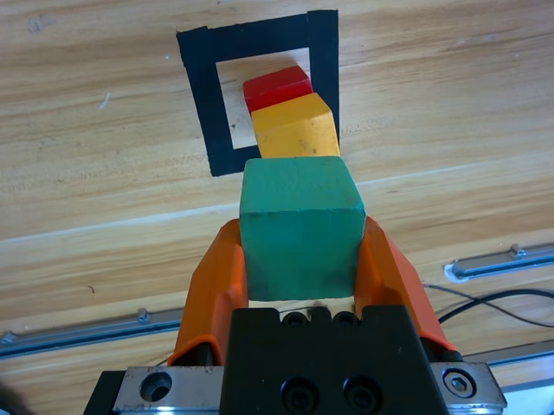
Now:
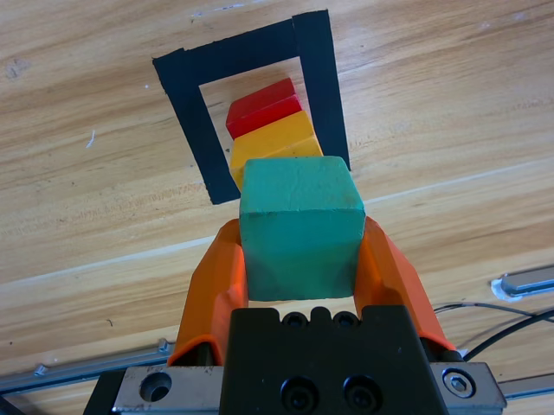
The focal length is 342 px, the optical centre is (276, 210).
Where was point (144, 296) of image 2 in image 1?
[132, 263]
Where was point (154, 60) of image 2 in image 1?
[178, 33]
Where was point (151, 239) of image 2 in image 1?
[148, 205]
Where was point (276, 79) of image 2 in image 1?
[286, 66]
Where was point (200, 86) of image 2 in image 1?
[217, 63]
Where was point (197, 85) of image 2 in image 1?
[215, 62]
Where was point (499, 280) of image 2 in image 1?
[451, 265]
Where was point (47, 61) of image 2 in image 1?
[73, 21]
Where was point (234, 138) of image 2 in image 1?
[250, 112]
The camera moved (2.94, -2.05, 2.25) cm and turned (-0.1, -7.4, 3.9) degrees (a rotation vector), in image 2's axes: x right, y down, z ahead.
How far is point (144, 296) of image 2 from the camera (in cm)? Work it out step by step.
In image 1: (132, 263)
Lens distortion: small
With the camera's turn undone = (132, 263) rotated by (0.1, 7.4, -3.9) degrees = (185, 268)
Parallax in x = 185 - 144 = 41 px
Pixels from centre = 185 - 276 = -91 px
Depth = (focal length · move right - pixels from centre · move ahead) / parallax = (342 · 2.94 - (-91) · 2.25) / 41 = (1005.48 - (-204.75)) / 41 = 1210.23 / 41 = 29.5 cm
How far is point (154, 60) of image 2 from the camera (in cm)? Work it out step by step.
In image 1: (178, 33)
Lens distortion: small
With the camera's turn undone = (178, 33) rotated by (0.1, 7.4, -3.9) degrees = (213, 43)
Parallax in x = 213 - 154 = 59 px
Pixels from centre = 213 - 276 = -63 px
Depth = (focal length · move right - pixels from centre · move ahead) / parallax = (342 · 2.94 - (-63) · 2.25) / 59 = (1005.48 - (-141.75)) / 59 = 1147.23 / 59 = 19.4 cm
